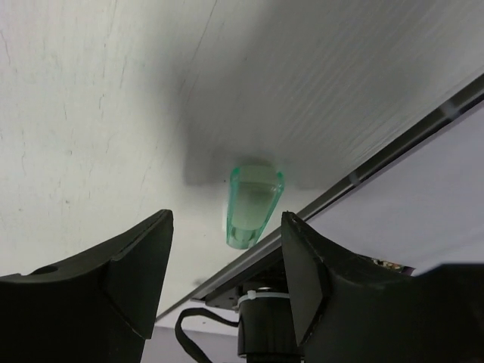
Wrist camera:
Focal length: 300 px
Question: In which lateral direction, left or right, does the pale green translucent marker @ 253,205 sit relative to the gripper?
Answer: Hmm, right.

